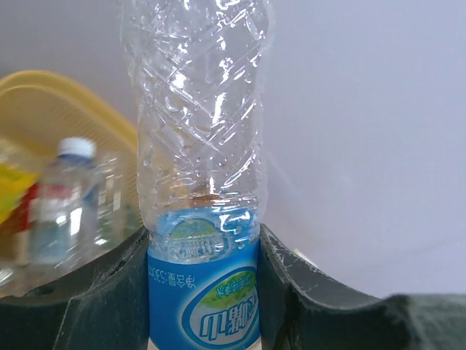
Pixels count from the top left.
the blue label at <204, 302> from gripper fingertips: 0.05 meters
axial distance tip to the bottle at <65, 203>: 0.10 meters
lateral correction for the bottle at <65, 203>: Left
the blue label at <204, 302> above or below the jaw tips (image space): Below
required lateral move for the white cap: Left
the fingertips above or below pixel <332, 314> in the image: Above
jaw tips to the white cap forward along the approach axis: 0.15 meters
